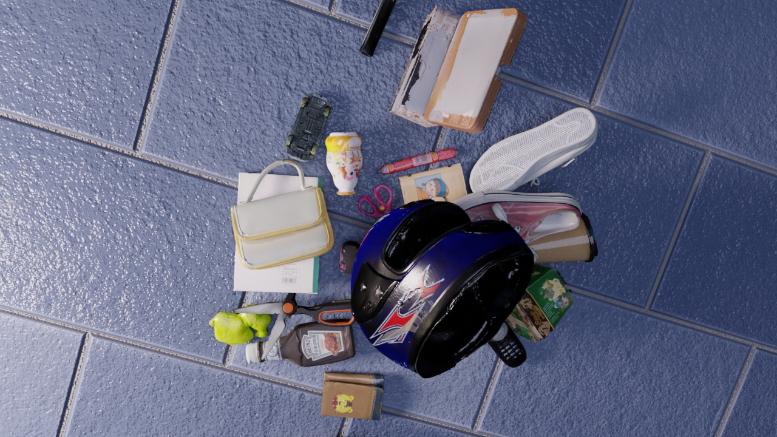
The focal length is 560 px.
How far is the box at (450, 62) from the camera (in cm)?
86.7
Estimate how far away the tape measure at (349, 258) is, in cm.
99.9
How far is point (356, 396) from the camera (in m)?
1.038
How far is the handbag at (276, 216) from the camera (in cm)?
95.5
